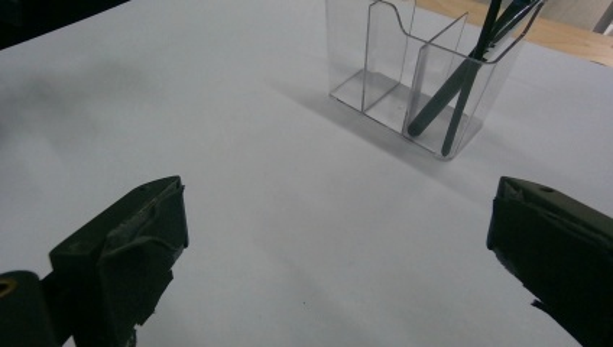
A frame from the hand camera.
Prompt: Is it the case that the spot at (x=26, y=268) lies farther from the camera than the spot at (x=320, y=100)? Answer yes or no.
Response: No

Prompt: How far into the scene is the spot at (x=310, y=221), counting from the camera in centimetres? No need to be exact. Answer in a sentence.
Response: Along the camera's viewing axis, the spot at (x=310, y=221) is 22 centimeters out.

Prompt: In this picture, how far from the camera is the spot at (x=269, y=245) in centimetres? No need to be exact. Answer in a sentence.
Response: Relative to the camera, the spot at (x=269, y=245) sits at a depth of 21 centimeters.

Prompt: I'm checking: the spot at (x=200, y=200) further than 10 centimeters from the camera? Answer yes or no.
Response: Yes

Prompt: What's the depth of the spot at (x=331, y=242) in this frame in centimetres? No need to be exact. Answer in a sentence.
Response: The spot at (x=331, y=242) has a depth from the camera of 21 centimeters.

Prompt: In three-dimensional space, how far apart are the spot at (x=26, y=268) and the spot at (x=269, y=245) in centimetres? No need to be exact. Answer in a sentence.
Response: The distance of the spot at (x=26, y=268) from the spot at (x=269, y=245) is about 17 centimeters.

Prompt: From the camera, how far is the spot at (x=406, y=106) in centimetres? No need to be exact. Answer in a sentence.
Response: The camera depth at the spot at (x=406, y=106) is 23 centimeters.

